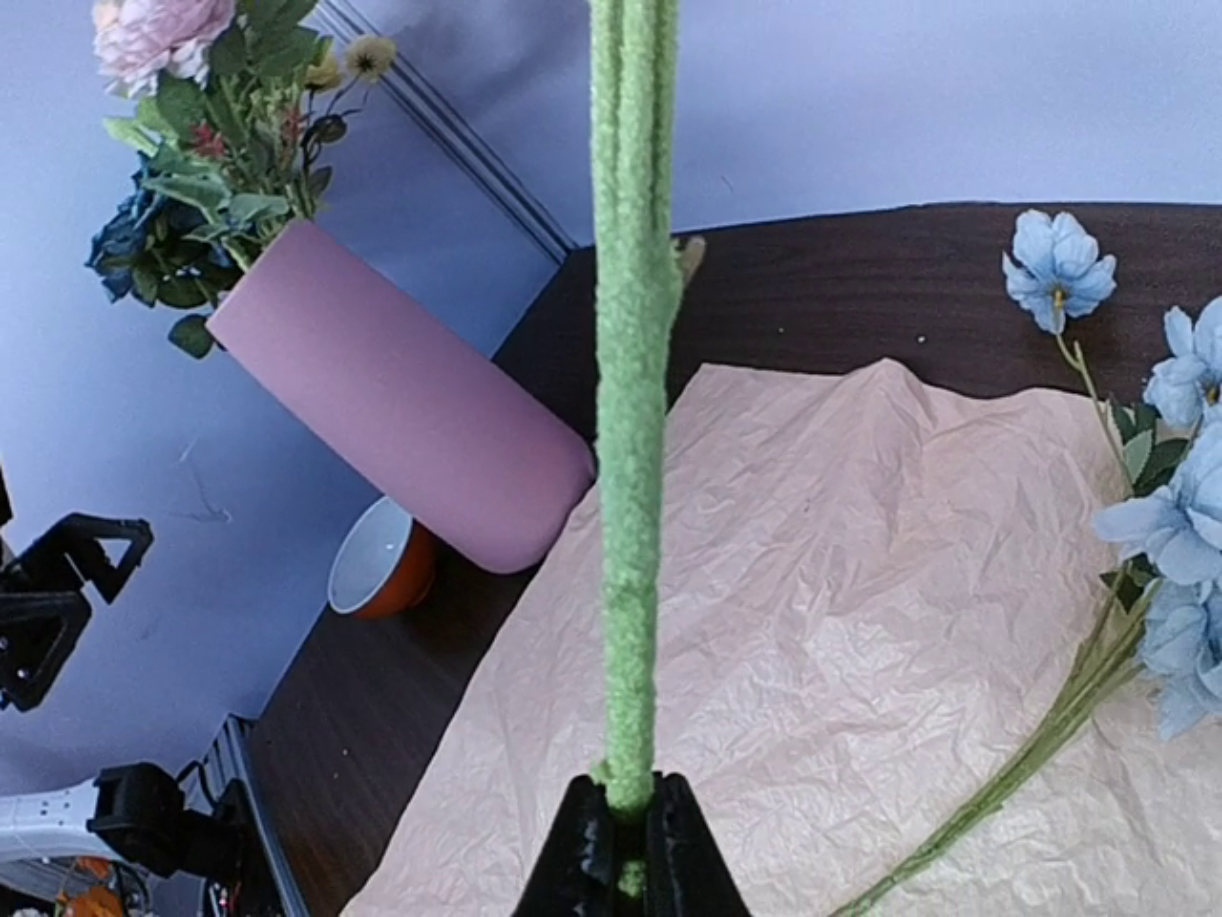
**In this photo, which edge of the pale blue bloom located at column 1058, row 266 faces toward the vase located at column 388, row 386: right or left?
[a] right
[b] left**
[b] left

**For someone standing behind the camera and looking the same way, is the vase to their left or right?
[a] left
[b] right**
[a] left

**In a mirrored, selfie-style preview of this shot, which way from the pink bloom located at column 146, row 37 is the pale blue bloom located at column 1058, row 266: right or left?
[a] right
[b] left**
[b] left

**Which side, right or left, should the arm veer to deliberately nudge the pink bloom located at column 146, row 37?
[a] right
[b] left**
[b] left

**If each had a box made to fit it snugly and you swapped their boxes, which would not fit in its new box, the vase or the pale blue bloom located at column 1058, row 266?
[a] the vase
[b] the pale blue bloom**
[a] the vase

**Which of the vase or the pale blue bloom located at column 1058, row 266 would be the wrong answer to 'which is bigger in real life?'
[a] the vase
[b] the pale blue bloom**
[b] the pale blue bloom

